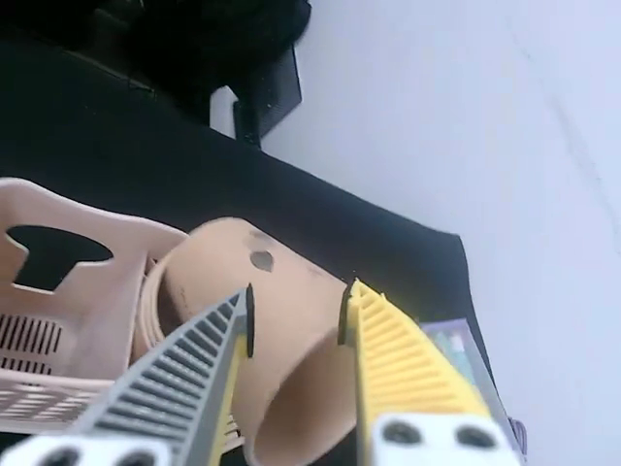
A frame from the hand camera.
<question>Is the distance from the camera to point (565,316) greater than the distance to point (357,78)?</question>
<answer>no</answer>
<question>Point (588,124) is how far from the camera? A rough figure will do. Don't use digits.</question>
<answer>seventy-two centimetres</answer>
<question>Is the separation between point (36,60) and the camera under 100 centimetres?</question>
<answer>yes</answer>
<question>Would you say point (317,84) lies more than 200 centimetres from where the camera is?</question>
<answer>no</answer>
<question>Now find how far point (421,73) is from point (67,187). A rough figure will do. Don't use digits.</question>
<answer>seventy-nine centimetres</answer>
<question>In this picture, how far from the camera is point (67,187)? A rough figure will do. Don't use digits.</question>
<answer>thirty-eight centimetres</answer>
<question>What's the camera depth reading for point (421,73)? A rough figure will do. Don't use digits.</question>
<answer>ninety-five centimetres</answer>
